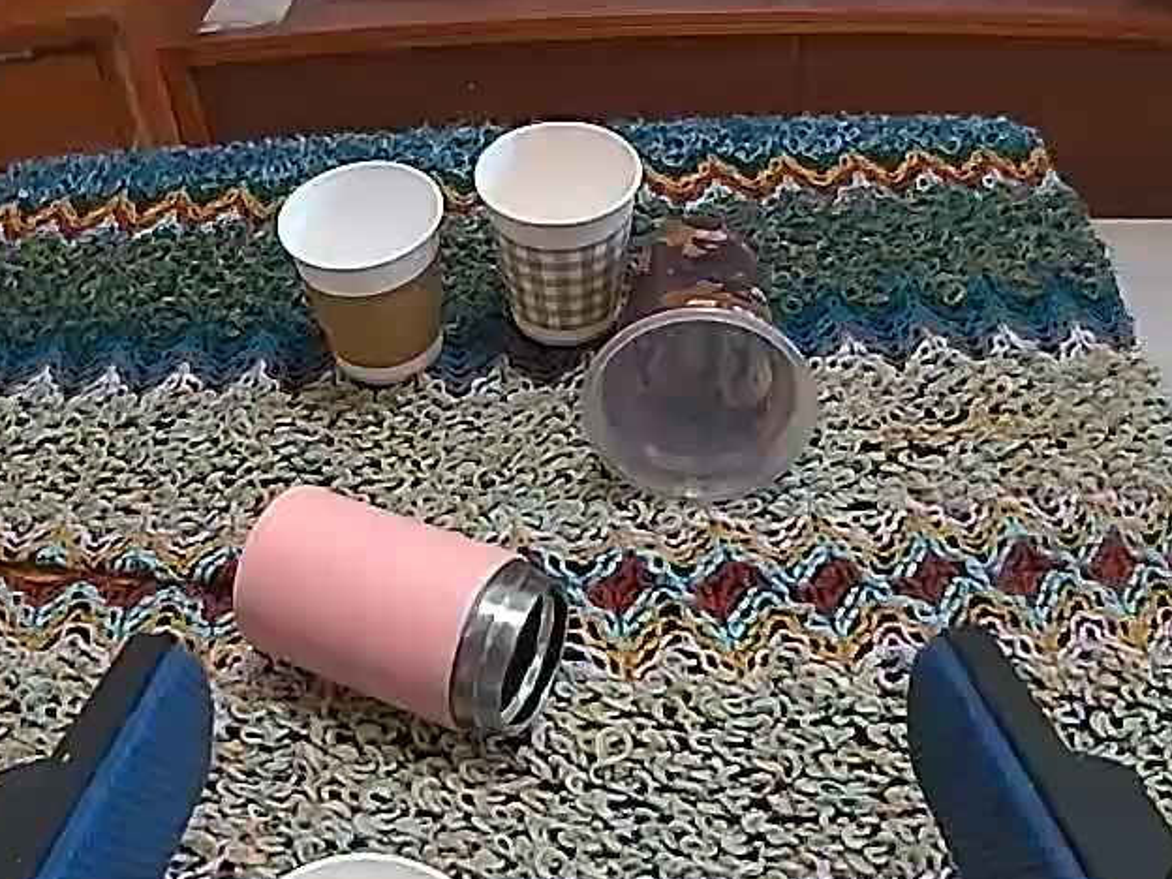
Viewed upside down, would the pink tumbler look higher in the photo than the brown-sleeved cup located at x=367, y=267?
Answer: yes
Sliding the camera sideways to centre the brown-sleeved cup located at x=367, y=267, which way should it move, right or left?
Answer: left
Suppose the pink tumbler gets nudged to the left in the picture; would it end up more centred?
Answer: no
